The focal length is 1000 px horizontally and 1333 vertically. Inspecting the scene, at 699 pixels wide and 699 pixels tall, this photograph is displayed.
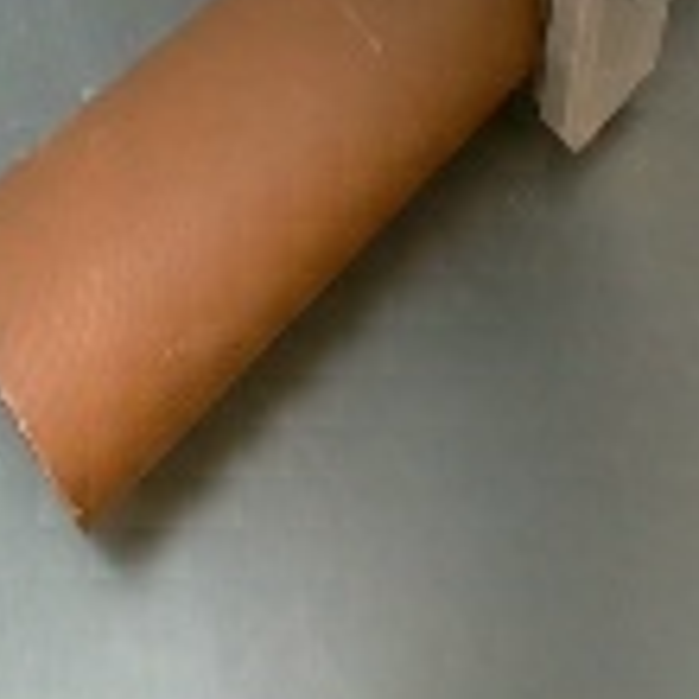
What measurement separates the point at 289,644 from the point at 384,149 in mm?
47

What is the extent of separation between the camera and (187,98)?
12.2cm

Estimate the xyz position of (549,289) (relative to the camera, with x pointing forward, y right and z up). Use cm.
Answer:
(13.3, 2.7, 0.6)

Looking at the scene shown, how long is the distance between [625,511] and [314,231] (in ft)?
0.151

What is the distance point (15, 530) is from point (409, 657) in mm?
48

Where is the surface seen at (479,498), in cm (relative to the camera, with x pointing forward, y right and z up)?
(12.2, 1.6, -1.3)

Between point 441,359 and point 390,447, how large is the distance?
1.1 cm

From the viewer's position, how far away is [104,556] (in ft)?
0.400

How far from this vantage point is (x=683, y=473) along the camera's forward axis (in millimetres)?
122

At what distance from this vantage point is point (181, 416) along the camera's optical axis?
12.2 cm

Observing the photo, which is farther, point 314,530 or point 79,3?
point 79,3

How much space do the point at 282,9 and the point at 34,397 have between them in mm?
48

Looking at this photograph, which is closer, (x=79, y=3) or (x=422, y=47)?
(x=422, y=47)

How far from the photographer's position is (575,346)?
129 mm

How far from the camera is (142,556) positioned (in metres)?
0.122

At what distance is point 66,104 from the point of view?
0.144 meters

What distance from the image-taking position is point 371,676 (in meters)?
0.116

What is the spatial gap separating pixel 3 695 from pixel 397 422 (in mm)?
50

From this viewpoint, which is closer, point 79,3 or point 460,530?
point 460,530

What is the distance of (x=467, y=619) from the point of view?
0.385ft

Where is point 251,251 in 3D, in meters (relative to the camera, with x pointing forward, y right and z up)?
(0.121, -0.012, 0.009)
